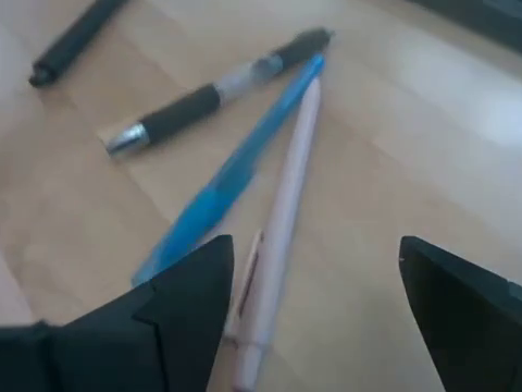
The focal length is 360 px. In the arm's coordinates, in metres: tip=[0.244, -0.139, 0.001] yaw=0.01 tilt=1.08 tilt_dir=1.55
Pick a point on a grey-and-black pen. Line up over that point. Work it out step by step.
Grey-and-black pen: pixel (215, 89)
Where the gripper would land: (319, 280)
Gap right in the picture ≈ -0.045 m
Gap up in the picture ≈ 0.088 m
Picture right, in the arm's axes = (cos(yaw), sin(yaw)) = (cos(0.01), sin(0.01)) = (1.000, 0.010)
Picture up, in the arm's axes = (-sin(yaw), cos(yaw)) = (-0.010, 1.000)
Move = gap right × picture right + gap up × picture up = -0.045 × (1.000, 0.010) + 0.088 × (-0.010, 1.000) = (-0.046, 0.088) m
Goal = tip + move = (0.244, -0.139) + (-0.046, 0.088) = (0.198, -0.051) m
Length of the move = √((-0.046)² + 0.088²) = 0.099 m
Lined up before the move (within 0.02 m)? 0.099 ≥ 0.02, so no
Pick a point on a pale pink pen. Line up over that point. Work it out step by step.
Pale pink pen: pixel (274, 231)
Where the gripper would land: (319, 280)
Gap right in the picture ≈ -0.016 m
Gap up in the picture ≈ 0.018 m
Picture right, in the arm's axes = (cos(yaw), sin(yaw)) = (cos(0.01), sin(0.01)) = (1.000, 0.010)
Picture up, in the arm's axes = (-sin(yaw), cos(yaw)) = (-0.010, 1.000)
Move = gap right × picture right + gap up × picture up = -0.016 × (1.000, 0.010) + 0.018 × (-0.010, 1.000) = (-0.016, 0.018) m
Goal = tip + move = (0.244, -0.139) + (-0.016, 0.018) = (0.228, -0.121) m
Length of the move = √((-0.016)² + 0.018²) = 0.024 m
Lined up before the move (within 0.02 m)? 0.024 ≥ 0.02, so no
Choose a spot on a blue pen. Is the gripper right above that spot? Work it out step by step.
Blue pen: pixel (228, 178)
Where the gripper would land: (319, 280)
Gap right in the picture ≈ -0.035 m
Gap up in the picture ≈ 0.042 m
Picture right, in the arm's axes = (cos(yaw), sin(yaw)) = (cos(0.01), sin(0.01)) = (1.000, 0.010)
Picture up, in the arm's axes = (-sin(yaw), cos(yaw)) = (-0.010, 1.000)
Move = gap right × picture right + gap up × picture up = -0.035 × (1.000, 0.010) + 0.042 × (-0.010, 1.000) = (-0.035, 0.042) m
Goal = tip + move = (0.244, -0.139) + (-0.035, 0.042) = (0.209, -0.097) m
Length of the move = √((-0.035)² + 0.042²) = 0.055 m
Lined up (within 0.02 m)? 0.055 ≥ 0.02, so no
